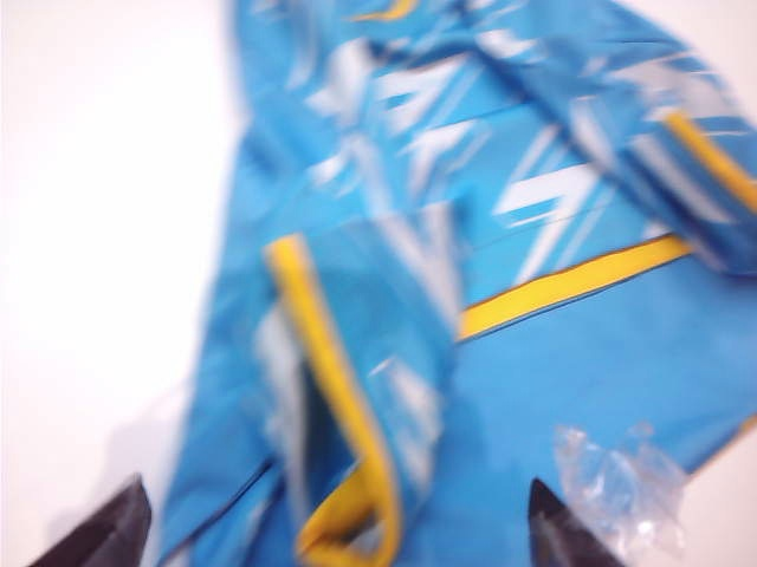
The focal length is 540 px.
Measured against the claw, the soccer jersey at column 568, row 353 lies right.
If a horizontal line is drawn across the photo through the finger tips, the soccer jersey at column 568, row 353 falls above it.
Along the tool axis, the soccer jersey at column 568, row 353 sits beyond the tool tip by 7 inches.
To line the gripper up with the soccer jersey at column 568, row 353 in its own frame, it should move 4 inches to the right and 4 inches down.
